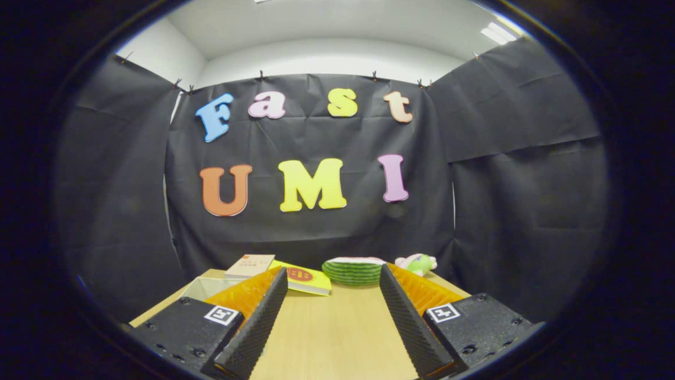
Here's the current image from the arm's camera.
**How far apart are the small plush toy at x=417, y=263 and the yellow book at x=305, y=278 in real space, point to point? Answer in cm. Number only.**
45

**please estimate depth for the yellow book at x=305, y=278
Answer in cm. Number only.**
68

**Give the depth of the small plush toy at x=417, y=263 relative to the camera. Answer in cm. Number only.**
63

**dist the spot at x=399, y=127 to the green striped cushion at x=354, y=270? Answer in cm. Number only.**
99

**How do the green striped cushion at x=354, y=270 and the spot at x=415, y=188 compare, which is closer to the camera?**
green striped cushion at x=354, y=270

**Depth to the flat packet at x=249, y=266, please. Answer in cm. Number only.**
69

